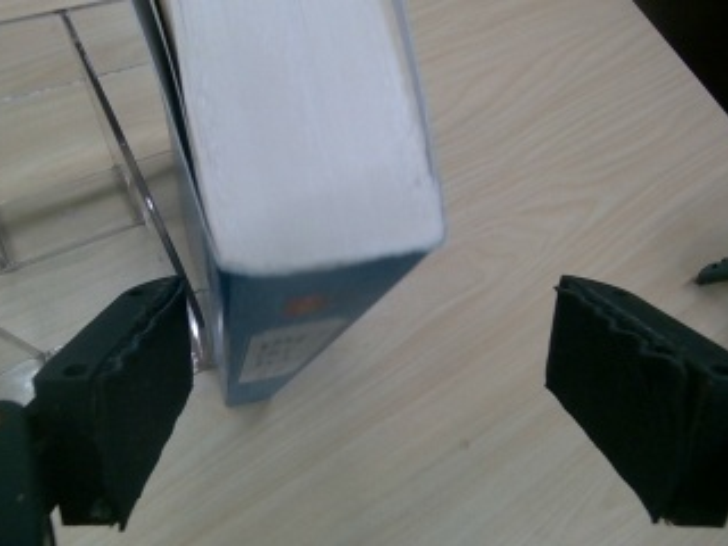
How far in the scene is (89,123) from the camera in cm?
30.8

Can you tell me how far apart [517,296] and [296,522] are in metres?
0.207

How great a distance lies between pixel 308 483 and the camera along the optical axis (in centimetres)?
27.7

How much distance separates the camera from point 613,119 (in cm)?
44.0

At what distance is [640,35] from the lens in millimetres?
486

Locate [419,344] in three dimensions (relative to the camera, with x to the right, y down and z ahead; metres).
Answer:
(0.035, 0.046, 0.323)

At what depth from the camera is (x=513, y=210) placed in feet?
1.242

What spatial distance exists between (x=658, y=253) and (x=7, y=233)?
1.504 feet

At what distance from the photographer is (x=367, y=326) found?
31.7 centimetres

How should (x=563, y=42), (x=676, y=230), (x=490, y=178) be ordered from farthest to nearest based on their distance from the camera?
(x=563, y=42) > (x=676, y=230) > (x=490, y=178)

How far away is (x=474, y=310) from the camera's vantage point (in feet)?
1.123

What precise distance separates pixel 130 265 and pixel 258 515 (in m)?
0.162

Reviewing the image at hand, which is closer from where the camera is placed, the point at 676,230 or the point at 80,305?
the point at 80,305

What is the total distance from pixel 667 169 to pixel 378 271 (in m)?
0.458

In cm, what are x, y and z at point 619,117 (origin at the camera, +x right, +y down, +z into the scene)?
(21.9, -13.4, 44.3)

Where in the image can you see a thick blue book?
(305, 137)

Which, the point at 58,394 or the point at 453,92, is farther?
the point at 453,92

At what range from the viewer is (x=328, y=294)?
2.87 inches
